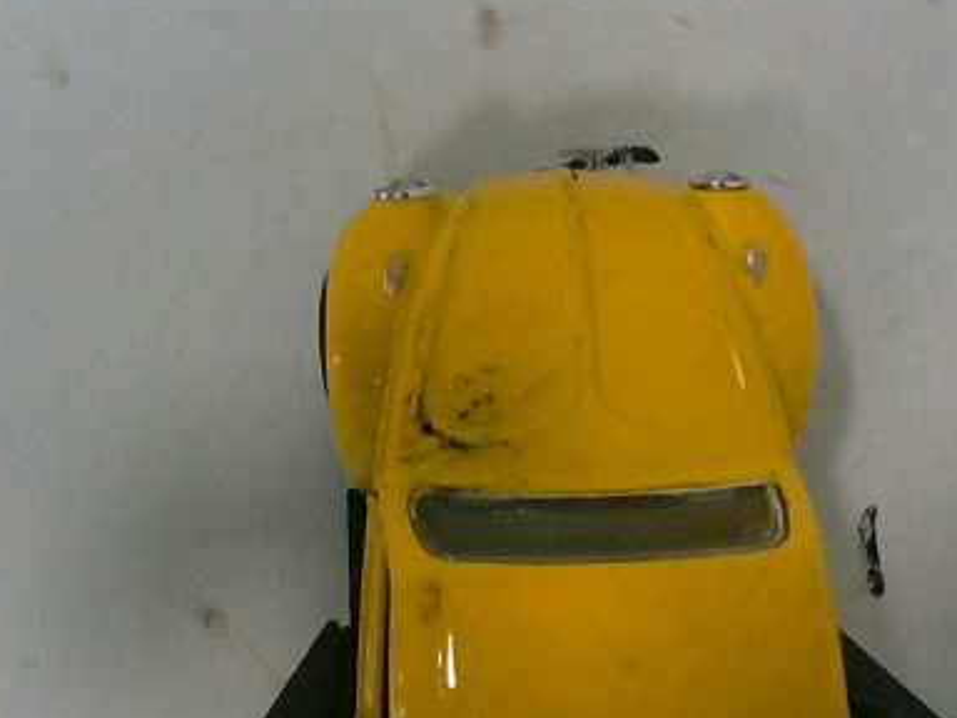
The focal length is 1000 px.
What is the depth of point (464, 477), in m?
0.09
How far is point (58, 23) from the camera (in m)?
0.12
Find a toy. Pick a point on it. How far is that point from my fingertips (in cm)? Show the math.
Where the fingertips would meet: pixel (527, 644), depth ≈ 10.0 cm
Toy: pixel (589, 634), depth ≈ 7.7 cm
Ahead = object depth − fingertip depth = 7.7 − 10.0 = -2.3 cm
Right of the fingertips ≈ 0.3 cm
Down from the fingertips ≈ -0.6 cm
Total distance = √(ahead² + right² + down²) = √((-2.3)² + 0.3² + (-0.6)²) = 2.4 cm
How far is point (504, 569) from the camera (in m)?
0.08
